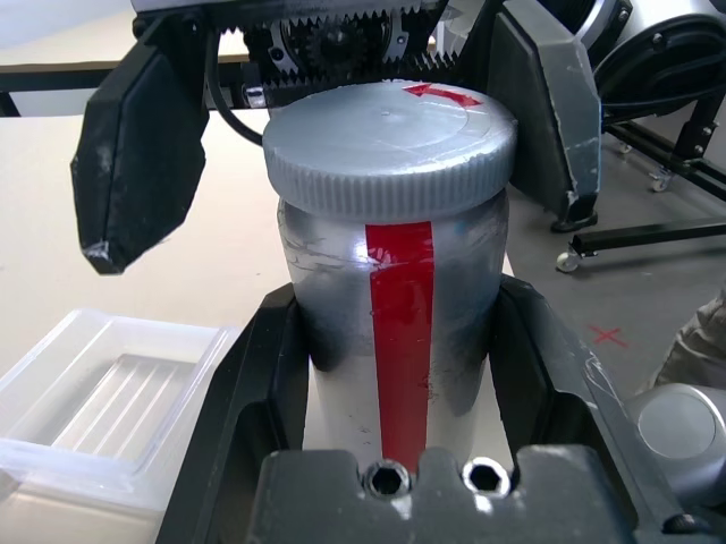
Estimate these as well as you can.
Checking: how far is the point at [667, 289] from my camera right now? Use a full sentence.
In camera coordinates, the point at [667, 289] has a depth of 50.9 in.
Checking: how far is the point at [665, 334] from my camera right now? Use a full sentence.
In camera coordinates, the point at [665, 334] has a depth of 45.4 in.
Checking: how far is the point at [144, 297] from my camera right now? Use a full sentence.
In camera coordinates, the point at [144, 297] has a depth of 13.2 in.
